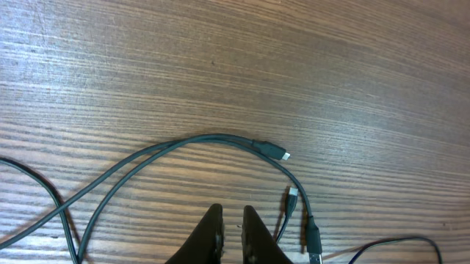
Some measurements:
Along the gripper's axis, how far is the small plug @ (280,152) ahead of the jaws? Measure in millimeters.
118 millimeters
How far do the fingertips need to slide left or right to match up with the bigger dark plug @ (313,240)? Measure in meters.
0.078 meters right
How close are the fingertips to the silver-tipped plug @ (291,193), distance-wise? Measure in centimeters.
15.0 centimeters
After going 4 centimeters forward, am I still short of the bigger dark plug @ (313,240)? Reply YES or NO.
YES
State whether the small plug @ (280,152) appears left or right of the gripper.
right
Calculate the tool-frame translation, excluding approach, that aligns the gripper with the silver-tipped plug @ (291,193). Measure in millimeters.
56 millimeters right; 84 millimeters down
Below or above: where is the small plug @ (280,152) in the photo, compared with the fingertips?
above
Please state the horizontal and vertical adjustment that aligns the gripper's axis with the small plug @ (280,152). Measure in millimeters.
41 millimeters right; 41 millimeters down
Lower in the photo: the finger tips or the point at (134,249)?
the point at (134,249)
